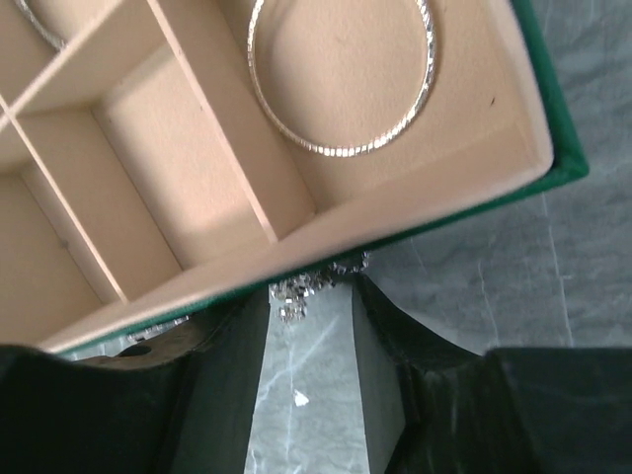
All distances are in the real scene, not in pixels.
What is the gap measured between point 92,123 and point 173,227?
0.177ft

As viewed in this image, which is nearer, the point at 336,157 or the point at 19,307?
the point at 336,157

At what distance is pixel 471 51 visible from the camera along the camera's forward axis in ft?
0.36

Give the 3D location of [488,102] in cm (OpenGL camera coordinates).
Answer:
(4.8, 3.9, -11.2)

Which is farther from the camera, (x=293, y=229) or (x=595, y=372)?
(x=293, y=229)

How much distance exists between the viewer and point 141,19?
12.2cm

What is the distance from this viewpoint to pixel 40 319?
18.1 cm

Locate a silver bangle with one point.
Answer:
[341, 148]

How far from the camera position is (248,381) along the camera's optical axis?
0.356 ft

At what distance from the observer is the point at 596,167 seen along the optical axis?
108 mm

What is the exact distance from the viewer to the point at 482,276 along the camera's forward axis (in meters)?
0.13

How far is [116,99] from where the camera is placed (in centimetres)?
16.1

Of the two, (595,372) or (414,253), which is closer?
(595,372)

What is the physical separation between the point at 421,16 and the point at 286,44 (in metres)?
0.04

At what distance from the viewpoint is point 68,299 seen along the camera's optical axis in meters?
0.20

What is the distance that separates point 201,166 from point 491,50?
0.11 m

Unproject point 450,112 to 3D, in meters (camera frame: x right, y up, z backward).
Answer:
(0.039, 0.037, -0.117)

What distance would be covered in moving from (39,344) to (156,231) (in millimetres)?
72

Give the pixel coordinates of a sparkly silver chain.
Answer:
(296, 286)
